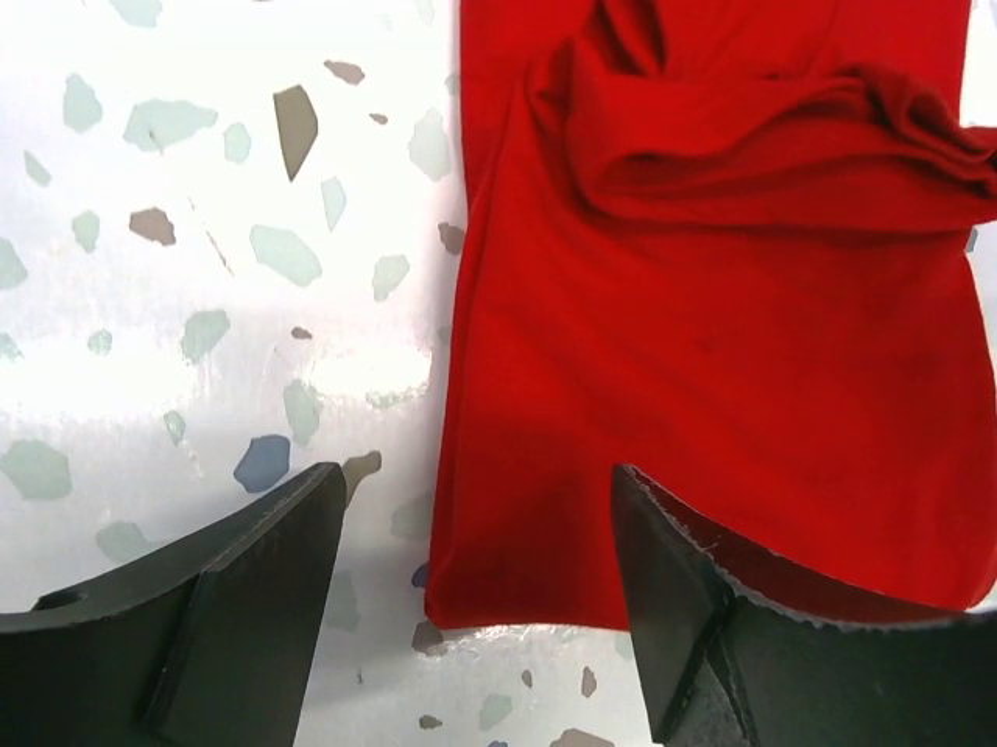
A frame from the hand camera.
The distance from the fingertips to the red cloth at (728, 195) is 115 millimeters.
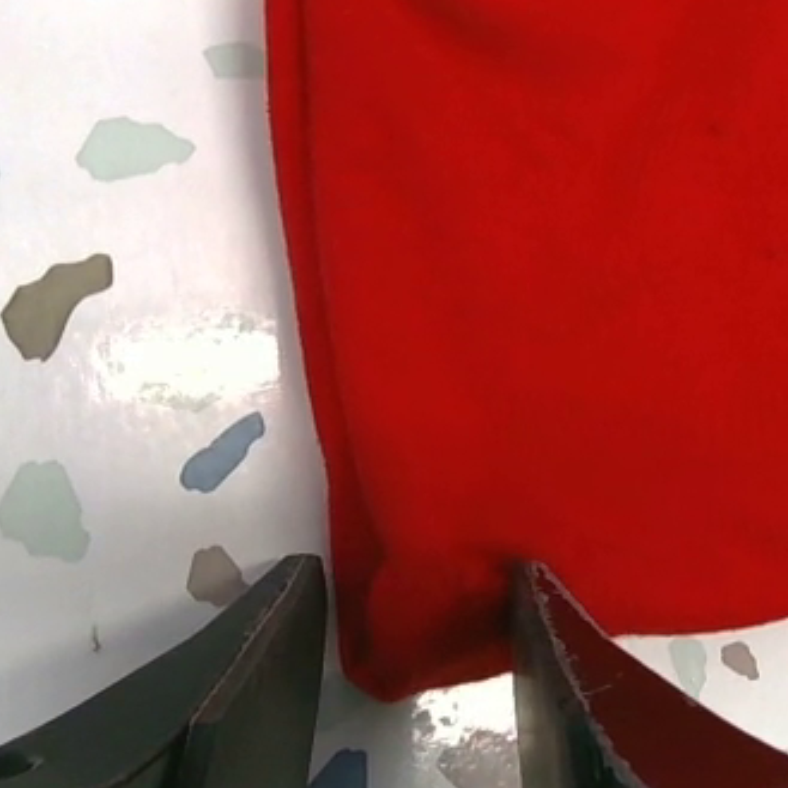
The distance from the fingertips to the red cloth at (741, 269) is 89 millimeters.
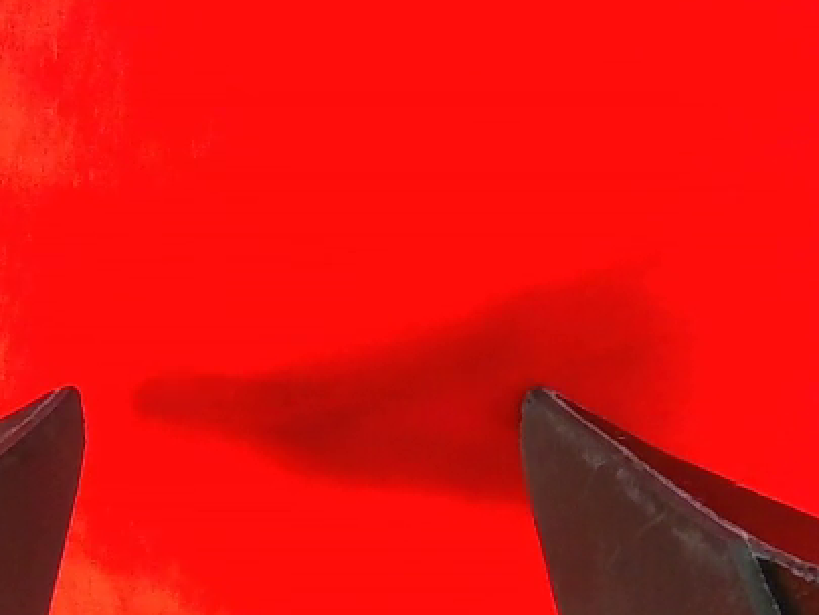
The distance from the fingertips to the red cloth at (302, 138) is 50 millimeters.
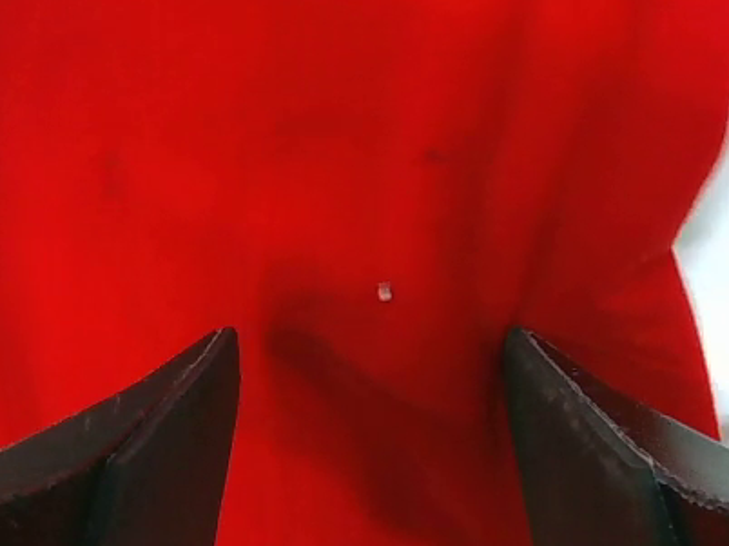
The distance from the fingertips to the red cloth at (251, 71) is 64 millimeters.
